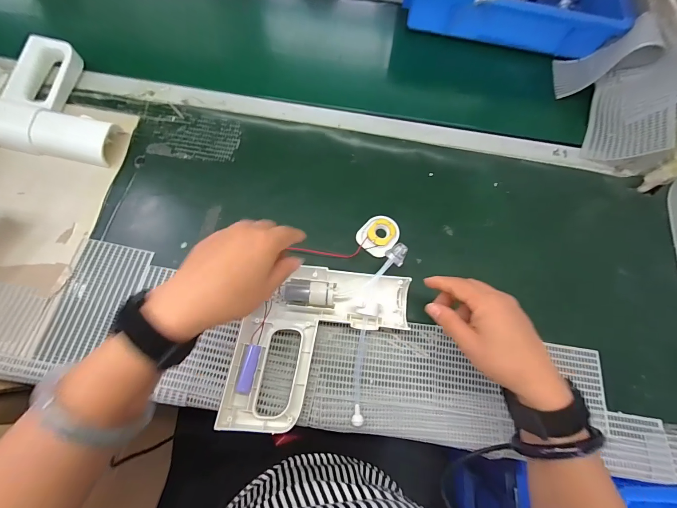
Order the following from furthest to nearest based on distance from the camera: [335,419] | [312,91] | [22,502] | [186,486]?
[312,91]
[186,486]
[335,419]
[22,502]

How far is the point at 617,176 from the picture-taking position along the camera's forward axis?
1.646ft

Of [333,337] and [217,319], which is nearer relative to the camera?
[217,319]

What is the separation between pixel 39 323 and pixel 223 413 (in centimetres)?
25.6

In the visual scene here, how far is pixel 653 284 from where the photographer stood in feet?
1.457

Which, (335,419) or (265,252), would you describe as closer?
(265,252)

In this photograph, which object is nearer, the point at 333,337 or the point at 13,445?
the point at 13,445

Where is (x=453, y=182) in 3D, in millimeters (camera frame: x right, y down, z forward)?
(173, -107, 486)

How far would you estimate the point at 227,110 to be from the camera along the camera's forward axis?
500 millimetres

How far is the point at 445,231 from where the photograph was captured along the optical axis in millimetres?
460

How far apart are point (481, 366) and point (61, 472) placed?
31.9 cm

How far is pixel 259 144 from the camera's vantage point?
0.486 meters

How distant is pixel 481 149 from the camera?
19.86 inches

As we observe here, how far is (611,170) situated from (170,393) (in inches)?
26.90

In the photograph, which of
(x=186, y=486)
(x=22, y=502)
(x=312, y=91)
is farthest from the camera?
(x=312, y=91)

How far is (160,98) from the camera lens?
505 mm

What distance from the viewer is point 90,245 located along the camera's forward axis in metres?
0.416

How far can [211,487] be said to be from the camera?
448 millimetres

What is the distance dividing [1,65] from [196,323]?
619mm

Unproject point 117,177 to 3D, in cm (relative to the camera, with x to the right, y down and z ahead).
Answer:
(-30.9, -10.6, 45.4)

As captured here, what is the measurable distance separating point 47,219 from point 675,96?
865 mm

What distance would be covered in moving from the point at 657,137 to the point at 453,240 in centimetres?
31.7

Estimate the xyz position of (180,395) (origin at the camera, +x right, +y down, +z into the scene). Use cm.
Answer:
(-17.7, 15.8, 36.3)
